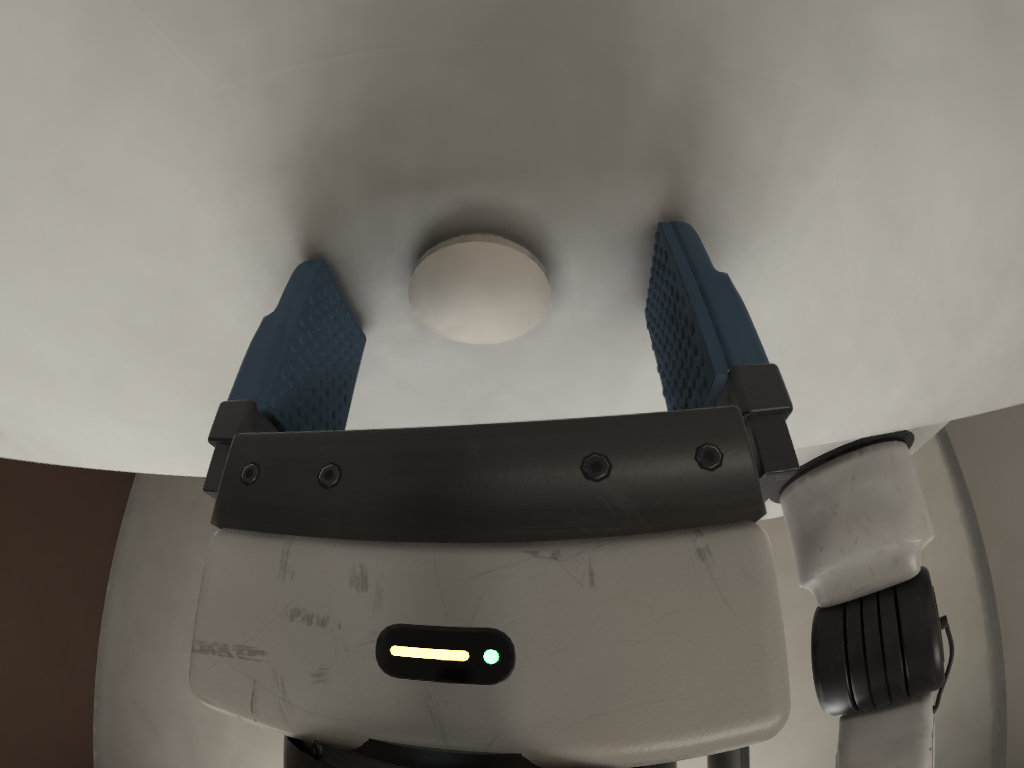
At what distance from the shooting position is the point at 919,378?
0.17 meters

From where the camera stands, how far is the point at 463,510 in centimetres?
6.2

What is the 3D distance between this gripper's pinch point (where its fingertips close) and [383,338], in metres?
0.05

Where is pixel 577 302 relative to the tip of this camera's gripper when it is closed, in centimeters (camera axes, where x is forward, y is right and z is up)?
(1.1, 2.7, -0.4)

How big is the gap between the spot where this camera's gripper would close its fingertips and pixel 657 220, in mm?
51

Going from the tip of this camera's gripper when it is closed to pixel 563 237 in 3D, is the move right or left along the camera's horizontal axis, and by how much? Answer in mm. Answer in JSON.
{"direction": "right", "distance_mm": 20}

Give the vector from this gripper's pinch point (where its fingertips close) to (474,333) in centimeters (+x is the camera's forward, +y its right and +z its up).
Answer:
(0.6, -0.6, -1.5)

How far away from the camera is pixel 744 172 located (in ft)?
0.31

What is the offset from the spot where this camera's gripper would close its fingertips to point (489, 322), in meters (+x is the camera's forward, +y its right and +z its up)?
(0.001, -0.001, -0.012)

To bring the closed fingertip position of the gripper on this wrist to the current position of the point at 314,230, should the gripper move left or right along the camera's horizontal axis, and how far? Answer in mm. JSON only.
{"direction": "left", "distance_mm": 51}

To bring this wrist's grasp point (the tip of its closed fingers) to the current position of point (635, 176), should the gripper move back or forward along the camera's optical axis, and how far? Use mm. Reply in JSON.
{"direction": "back", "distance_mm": 28}

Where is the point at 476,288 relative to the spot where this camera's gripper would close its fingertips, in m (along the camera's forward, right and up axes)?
(-0.010, -0.004, -0.004)

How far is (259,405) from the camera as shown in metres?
0.09

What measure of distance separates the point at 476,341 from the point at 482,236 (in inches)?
1.47

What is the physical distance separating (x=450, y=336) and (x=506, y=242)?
0.04 m

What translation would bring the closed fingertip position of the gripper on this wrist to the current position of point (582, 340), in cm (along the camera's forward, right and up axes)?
(2.7, 3.1, -1.5)

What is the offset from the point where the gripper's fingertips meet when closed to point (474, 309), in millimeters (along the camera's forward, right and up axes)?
(-3, -5, -9)

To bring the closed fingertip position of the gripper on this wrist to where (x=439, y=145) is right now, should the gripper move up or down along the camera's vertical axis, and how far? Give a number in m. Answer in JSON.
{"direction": "up", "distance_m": 0.027}

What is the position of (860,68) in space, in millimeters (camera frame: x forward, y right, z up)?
(64, 87, 79)

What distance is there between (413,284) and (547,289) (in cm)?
3.8
